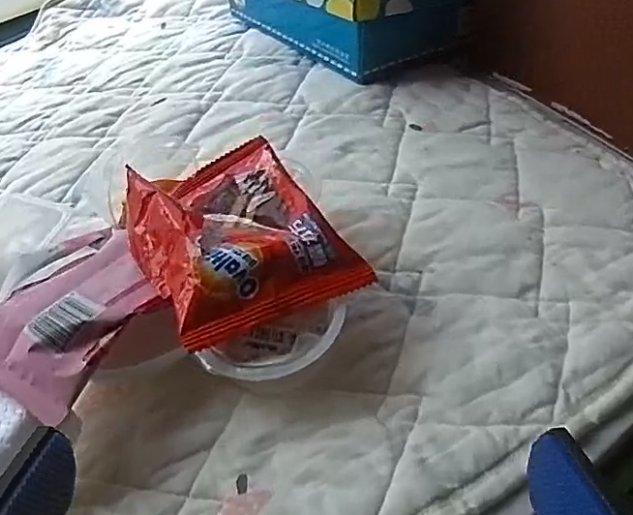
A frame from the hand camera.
The spot at (407, 363): more than 0.4 metres from the lens or not? True or false?
Answer:
false
which is nearer, the spot at (377, 46) or the spot at (33, 451)
Answer:
the spot at (33, 451)
From where the camera sits, does the spot at (565, 143) lie nearer than the spot at (537, 310)? True or false?
Answer:
false
Please report the distance between the lens and the spot at (490, 366).
Answer:
about 0.262 metres
Tell me the distance from the camera to the spot at (472, 411).
Answer:
about 0.247 metres
